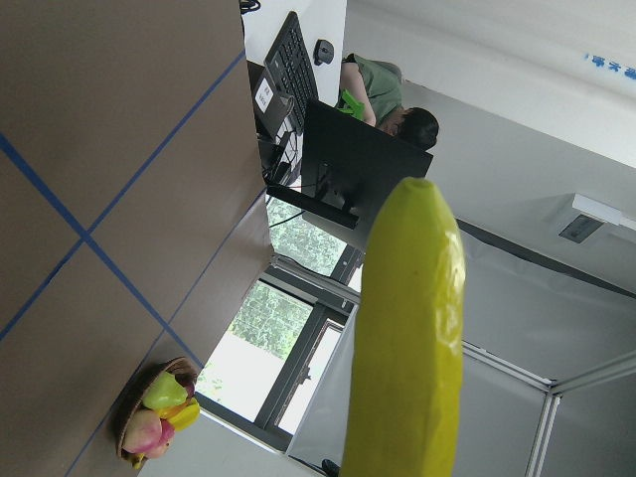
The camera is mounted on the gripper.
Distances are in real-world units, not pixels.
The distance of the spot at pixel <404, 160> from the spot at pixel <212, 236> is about 0.459 metres.
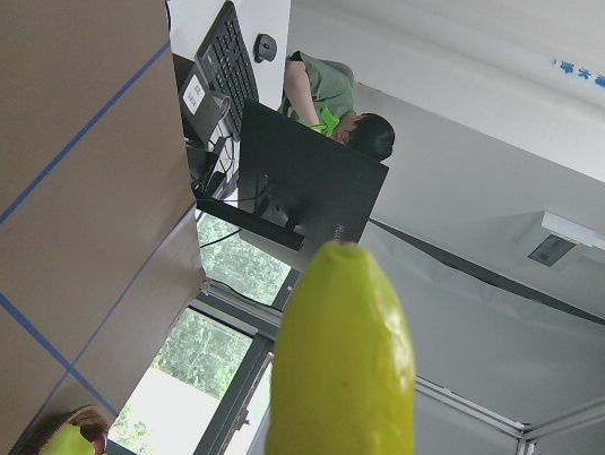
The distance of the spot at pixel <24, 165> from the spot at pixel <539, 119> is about 2.230 metres.
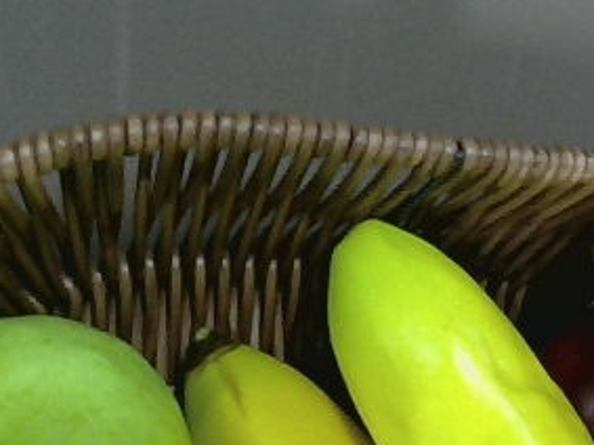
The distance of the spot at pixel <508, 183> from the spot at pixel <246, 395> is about 0.068 metres.
